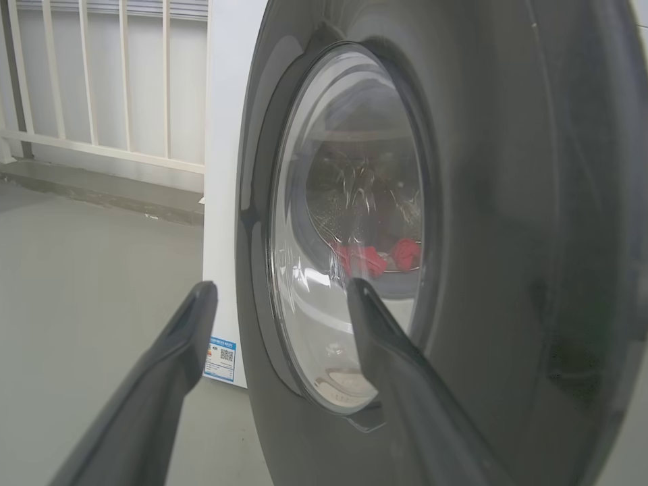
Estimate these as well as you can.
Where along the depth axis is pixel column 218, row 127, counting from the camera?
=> Approximately 46.2 centimetres.
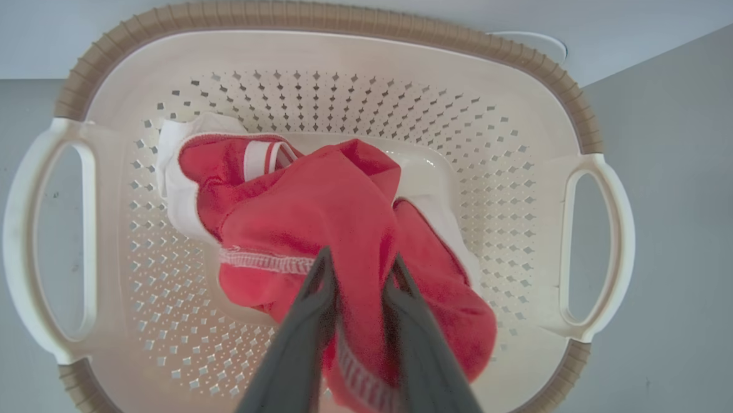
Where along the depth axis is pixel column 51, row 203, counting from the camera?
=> Approximately 18.8 centimetres.
